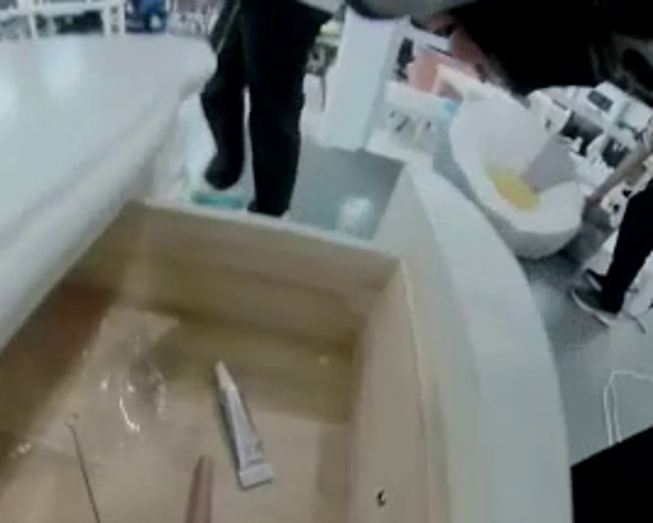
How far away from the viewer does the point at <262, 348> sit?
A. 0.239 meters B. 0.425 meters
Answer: A. 0.239 meters
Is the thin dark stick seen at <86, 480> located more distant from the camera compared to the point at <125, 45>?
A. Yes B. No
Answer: B. No
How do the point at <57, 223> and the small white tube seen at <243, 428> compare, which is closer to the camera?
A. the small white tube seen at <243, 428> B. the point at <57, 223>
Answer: B. the point at <57, 223>
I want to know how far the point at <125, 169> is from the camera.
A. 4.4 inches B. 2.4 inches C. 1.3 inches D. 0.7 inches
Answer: A. 4.4 inches
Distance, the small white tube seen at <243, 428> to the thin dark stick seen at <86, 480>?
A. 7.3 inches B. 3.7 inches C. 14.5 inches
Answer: B. 3.7 inches
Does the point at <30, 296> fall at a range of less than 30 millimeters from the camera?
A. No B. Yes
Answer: A. No
